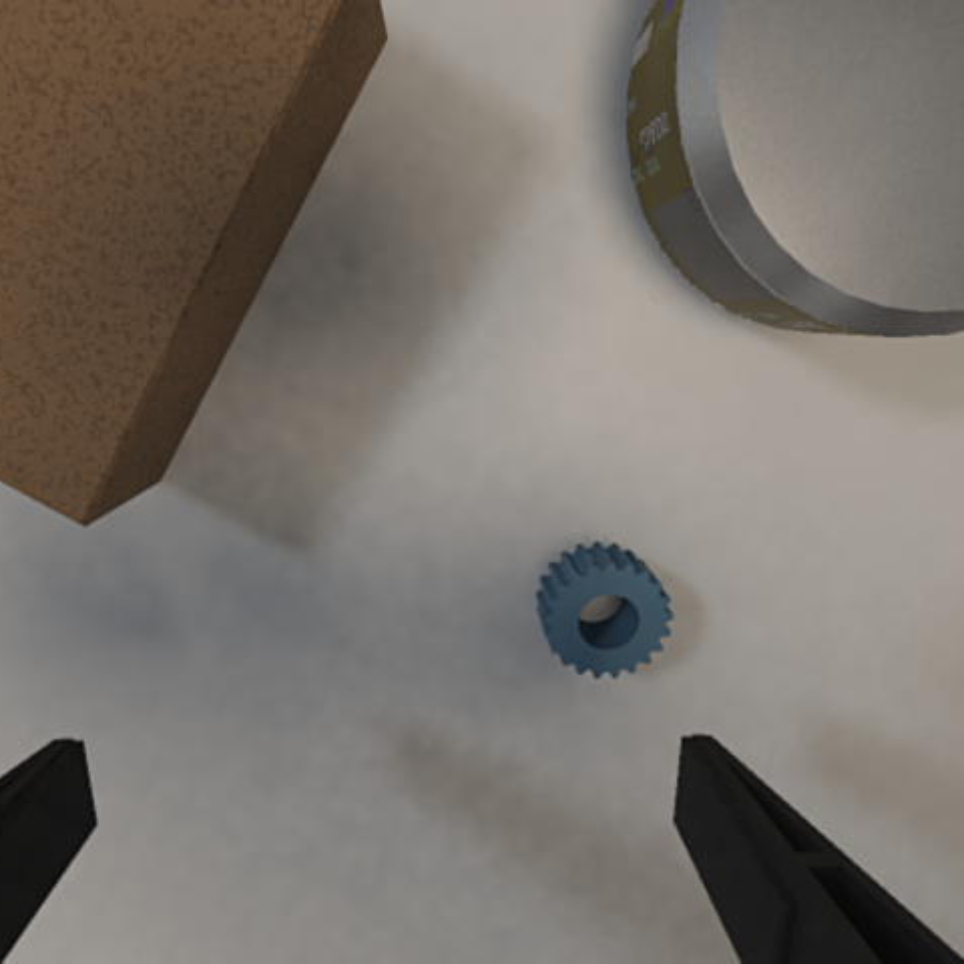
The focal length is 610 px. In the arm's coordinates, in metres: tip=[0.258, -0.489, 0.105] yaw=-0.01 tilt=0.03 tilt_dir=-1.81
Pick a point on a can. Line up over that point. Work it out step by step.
Can: at (860, 157)
Where the gripper would land: (401, 636)
Offset right in the image ≈ 0.072 m
Offset up in the image ≈ 0.098 m
Image right, in the arm's axes = (cos(yaw), sin(yaw)) = (cos(-0.01), sin(-0.01)) = (1.000, -0.010)
Image up, in the arm's axes = (-sin(yaw), cos(yaw)) = (0.010, 1.000)
Move = offset right * image right + offset up * image up = 0.072 * (1.000, -0.010) + 0.098 * (0.010, 1.000) = (0.073, 0.097) m
New position = tip + move = (0.258, -0.489) + (0.073, 0.097) = (0.331, -0.392) m
Length of the move = sqrt(0.073^2 + 0.097^2) = 0.121 m
Lined up before moving (within 0.02 m)? 0.121 >= 0.02, so no
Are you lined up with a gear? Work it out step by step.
Gear: at (615, 631)
Where the gripper would land: (401, 636)
Offset right in the image ≈ 0.050 m
Offset up in the image ≈ 0.004 m
Image right, in the arm's axes = (cos(yaw), sin(yaw)) = (cos(-0.01), sin(-0.01)) = (1.000, -0.010)
Image up, in the arm's axes = (-sin(yaw), cos(yaw)) = (0.010, 1.000)
Move = offset right * image right + offset up * image up = 0.050 * (1.000, -0.010) + 0.004 * (0.010, 1.000) = (0.050, 0.004) m
New position = tip + move = (0.258, -0.489) + (0.050, 0.004) = (0.308, -0.485) m
Length of the move = sqrt(0.050^2 + 0.004^2) = 0.050 m
Lined up (within 0.02 m)? 0.050 >= 0.02, so no
